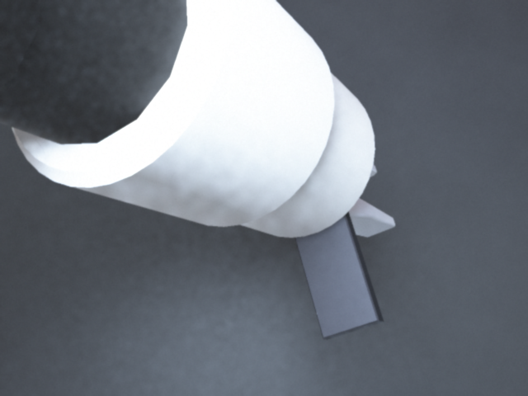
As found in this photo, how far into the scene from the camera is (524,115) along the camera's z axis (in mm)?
451

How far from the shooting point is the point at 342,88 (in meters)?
0.192

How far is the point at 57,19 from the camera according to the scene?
9.7cm

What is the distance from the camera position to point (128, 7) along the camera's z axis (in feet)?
0.353

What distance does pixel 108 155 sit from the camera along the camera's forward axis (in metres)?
0.125

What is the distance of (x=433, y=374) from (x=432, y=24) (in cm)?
26.5

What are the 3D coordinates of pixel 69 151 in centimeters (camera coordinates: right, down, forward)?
(-4.3, -1.0, 13.1)

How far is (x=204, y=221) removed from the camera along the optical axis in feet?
0.555

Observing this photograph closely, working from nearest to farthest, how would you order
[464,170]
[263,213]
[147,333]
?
[263,213]
[147,333]
[464,170]

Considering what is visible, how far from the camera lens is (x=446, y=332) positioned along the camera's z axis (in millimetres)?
410

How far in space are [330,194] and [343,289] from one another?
37 millimetres

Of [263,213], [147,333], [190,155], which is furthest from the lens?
[147,333]

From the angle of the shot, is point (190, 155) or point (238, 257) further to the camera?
point (238, 257)

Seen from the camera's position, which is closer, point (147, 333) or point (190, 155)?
point (190, 155)

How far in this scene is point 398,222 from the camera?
1.409ft

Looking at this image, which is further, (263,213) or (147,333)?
(147,333)

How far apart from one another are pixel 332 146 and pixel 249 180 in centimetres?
3.8

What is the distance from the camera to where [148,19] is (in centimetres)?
11.2

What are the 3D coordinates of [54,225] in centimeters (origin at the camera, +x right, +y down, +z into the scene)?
(-15.0, 2.0, 42.6)

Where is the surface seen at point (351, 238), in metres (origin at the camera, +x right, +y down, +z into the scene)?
(0.030, 0.014, 0.207)

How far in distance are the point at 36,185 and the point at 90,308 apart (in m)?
0.099

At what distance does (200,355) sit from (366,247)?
0.452 ft

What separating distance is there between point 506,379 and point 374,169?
20.7 cm
